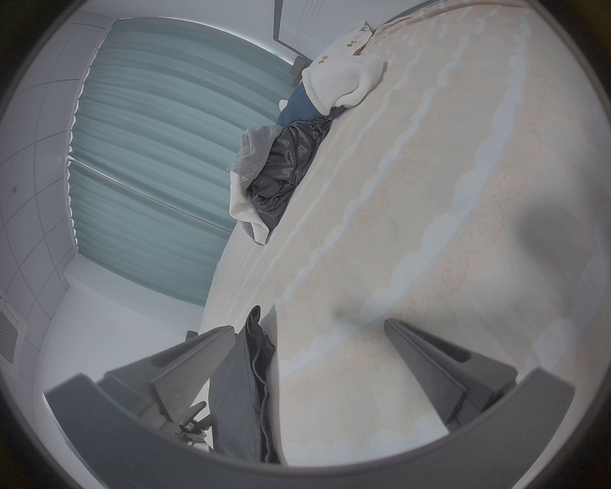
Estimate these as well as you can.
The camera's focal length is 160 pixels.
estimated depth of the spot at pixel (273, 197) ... 29.6 cm.
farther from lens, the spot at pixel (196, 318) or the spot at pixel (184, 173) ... The spot at pixel (196, 318).
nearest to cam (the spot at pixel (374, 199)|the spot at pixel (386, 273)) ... The spot at pixel (386, 273).
